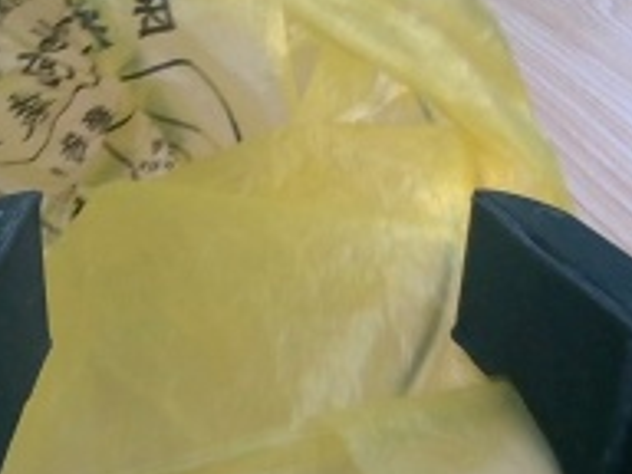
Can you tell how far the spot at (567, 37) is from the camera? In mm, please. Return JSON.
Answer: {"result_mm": 409}
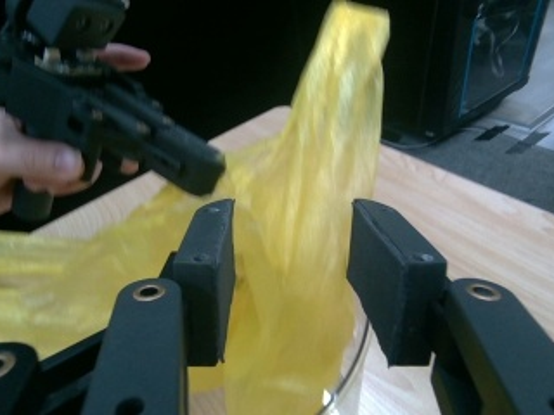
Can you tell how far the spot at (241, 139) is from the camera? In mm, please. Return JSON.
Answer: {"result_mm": 619}
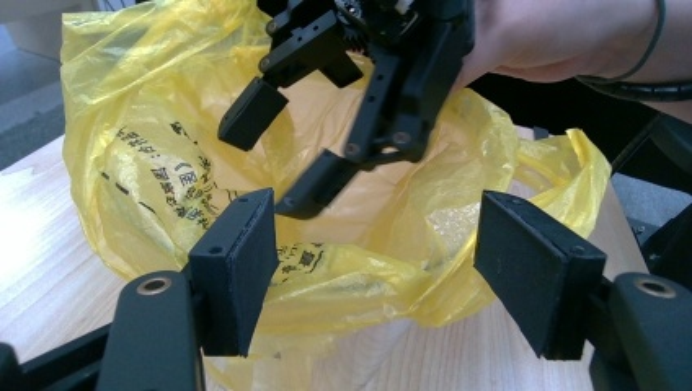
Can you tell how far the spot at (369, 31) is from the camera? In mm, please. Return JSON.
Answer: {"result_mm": 154}
